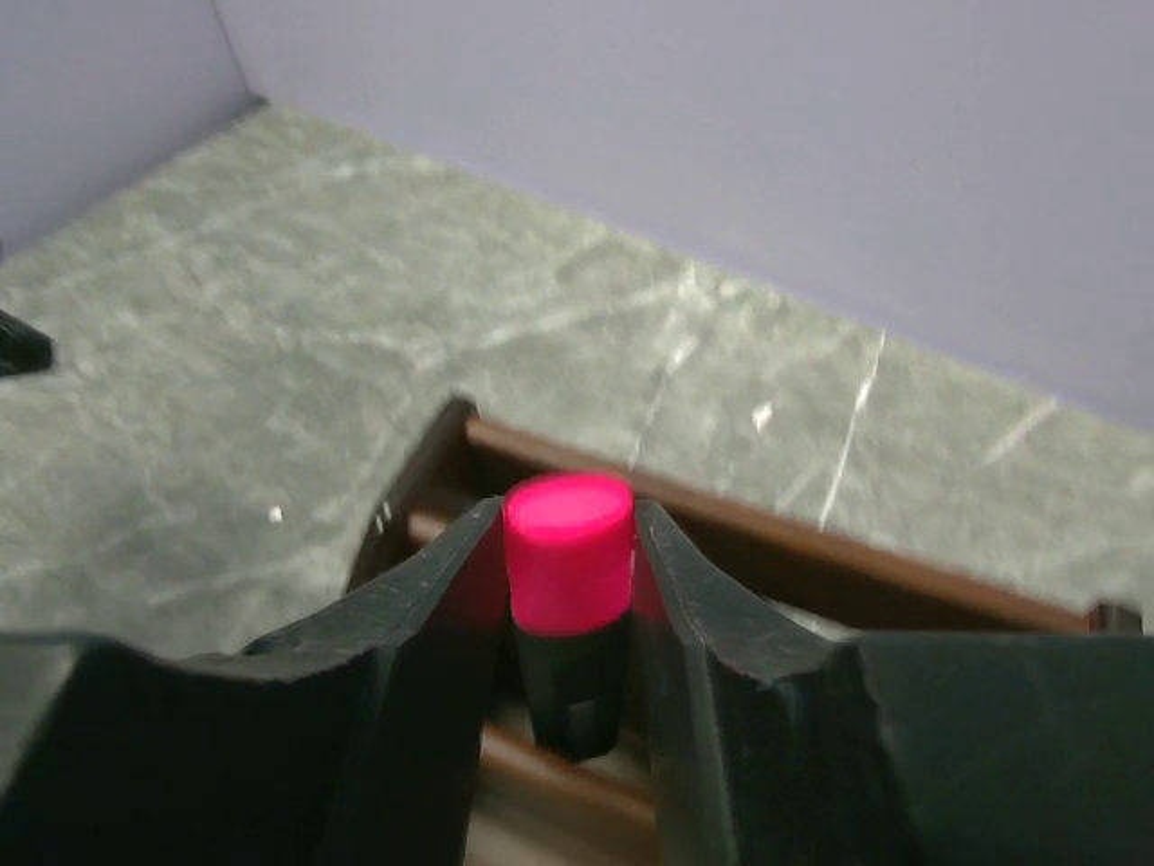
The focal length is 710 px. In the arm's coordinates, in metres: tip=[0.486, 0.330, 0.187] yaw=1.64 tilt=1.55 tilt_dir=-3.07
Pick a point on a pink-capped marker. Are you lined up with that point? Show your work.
Pink-capped marker: at (568, 543)
Going straight down, the gripper lands at: (565, 517)
Offset right in the picture: about 0.003 m
Offset up in the picture: about -0.014 m
Picture right, in the arm's axes = (cos(yaw), sin(yaw)) = (cos(1.64), sin(1.64)) = (-0.069, 0.998)
Picture up, in the arm's axes = (-sin(yaw), cos(yaw)) = (-0.998, -0.069)
Move = offset right * picture right + offset up * picture up = 0.003 * (-0.069, 0.998) + (-0.014) * (-0.998, -0.069) = (0.014, 0.004) m
New position = tip + move = (0.486, 0.330) + (0.014, 0.004) = (0.500, 0.334) m
Length of the move = sqrt(0.014^2 + 0.004^2) = 0.015 m
Lined up (within 0.02 m)? 0.015 < 0.02, so yes
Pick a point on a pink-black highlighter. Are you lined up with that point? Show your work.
Pink-black highlighter: at (568, 598)
Going straight down, the gripper lands at: (565, 517)
Offset right in the picture: about 0.002 m
Offset up in the picture: about -0.020 m
Picture right, in the arm's axes = (cos(yaw), sin(yaw)) = (cos(1.64), sin(1.64)) = (-0.069, 0.998)
Picture up, in the arm's axes = (-sin(yaw), cos(yaw)) = (-0.998, -0.069)
Move = offset right * picture right + offset up * picture up = 0.002 * (-0.069, 0.998) + (-0.020) * (-0.998, -0.069) = (0.020, 0.003) m
New position = tip + move = (0.486, 0.330) + (0.020, 0.003) = (0.506, 0.333) m
Length of the move = sqrt(0.020^2 + 0.003^2) = 0.02022 m
Lined up (within 0.02 m)? 0.02022 >= 0.02, so no
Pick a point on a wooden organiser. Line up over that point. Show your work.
Wooden organiser: at (776, 531)
Going straight down, the gripper lands at: (565, 517)
Offset right in the picture: about 0.051 m
Offset up in the picture: about 0.017 m
Picture right, in the arm's axes = (cos(yaw), sin(yaw)) = (cos(1.64), sin(1.64)) = (-0.069, 0.998)
Picture up, in the arm's axes = (-sin(yaw), cos(yaw)) = (-0.998, -0.069)
Move = offset right * picture right + offset up * picture up = 0.051 * (-0.069, 0.998) + 0.017 * (-0.998, -0.069) = (-0.020, 0.050) m
New position = tip + move = (0.486, 0.330) + (-0.020, 0.050) = (0.466, 0.380) m
Length of the move = sqrt((-0.020)^2 + 0.050^2) = 0.054 m
Lined up before moving (within 0.02 m)? 0.054 >= 0.02, so no
